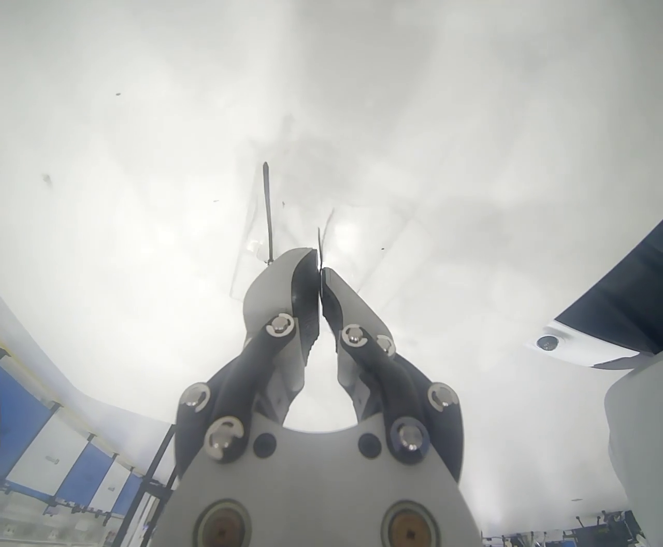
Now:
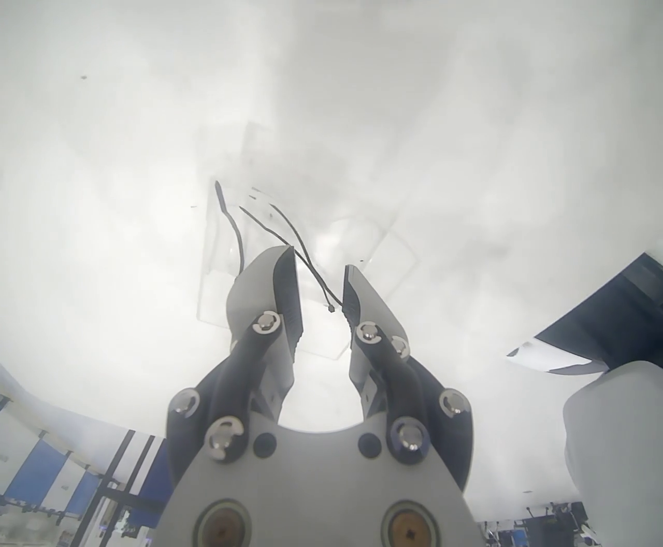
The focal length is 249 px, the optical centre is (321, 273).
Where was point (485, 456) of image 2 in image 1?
[529, 462]
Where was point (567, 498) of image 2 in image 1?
[621, 506]
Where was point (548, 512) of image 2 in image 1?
[599, 521]
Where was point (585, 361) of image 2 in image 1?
[632, 353]
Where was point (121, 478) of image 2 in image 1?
[162, 479]
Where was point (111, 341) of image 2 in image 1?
[150, 334]
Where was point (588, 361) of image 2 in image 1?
[636, 353]
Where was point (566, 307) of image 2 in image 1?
[590, 280]
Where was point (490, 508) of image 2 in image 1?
[536, 517]
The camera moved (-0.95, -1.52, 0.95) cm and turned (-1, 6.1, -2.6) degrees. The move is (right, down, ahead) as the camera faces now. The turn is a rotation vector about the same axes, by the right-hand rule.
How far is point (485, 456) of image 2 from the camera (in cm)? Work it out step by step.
Same point in image 1: (529, 462)
Lens distortion: too large to triangulate
Depth by eye: about 212.3 cm
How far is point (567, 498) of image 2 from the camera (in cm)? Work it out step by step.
Same point in image 1: (621, 506)
Lens distortion: too large to triangulate
Depth by eye: about 284.7 cm
